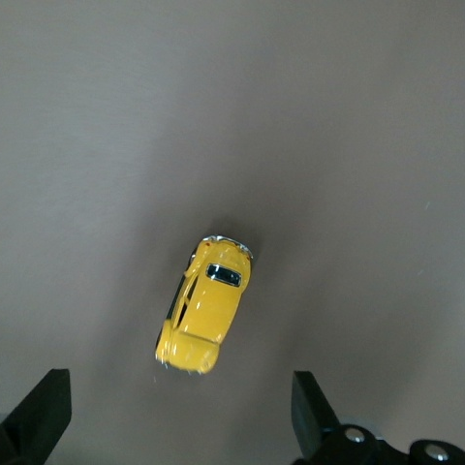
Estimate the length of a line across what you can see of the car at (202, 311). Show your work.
True span ≈ 9.9 cm
Edges: (179, 368), (232, 239)
Span in pixels = √((232 − 179)² + (368 − 239)²) = 139 px
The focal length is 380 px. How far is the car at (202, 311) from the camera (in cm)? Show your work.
Distance from the camera = focal length × true span / span in pixels = 380 × 9.9 / 139 = 27.1 cm
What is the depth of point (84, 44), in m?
0.255
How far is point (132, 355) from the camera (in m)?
0.301
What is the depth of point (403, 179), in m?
0.302
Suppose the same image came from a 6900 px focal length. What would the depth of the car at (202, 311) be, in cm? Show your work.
Distance from the camera = focal length × true span / span in pixels = 6900 × 9.9 / 139 = 491.4 cm
